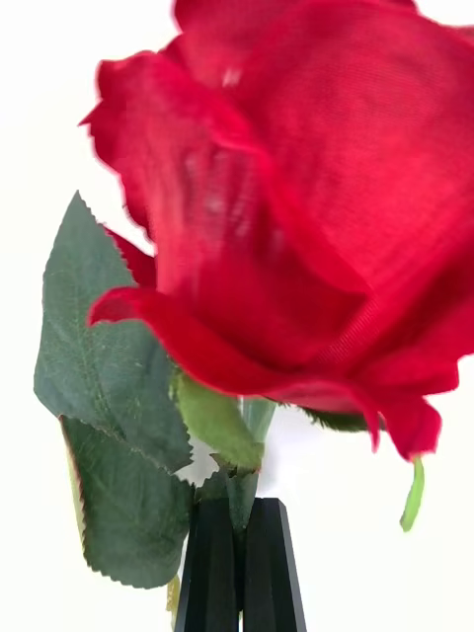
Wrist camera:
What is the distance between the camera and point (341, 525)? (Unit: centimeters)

Depth: 11.6 cm.

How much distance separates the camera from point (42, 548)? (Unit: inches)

Approximately 5.1 in.

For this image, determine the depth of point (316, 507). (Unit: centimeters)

I'd estimate 11.6 cm.

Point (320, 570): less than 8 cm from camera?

no

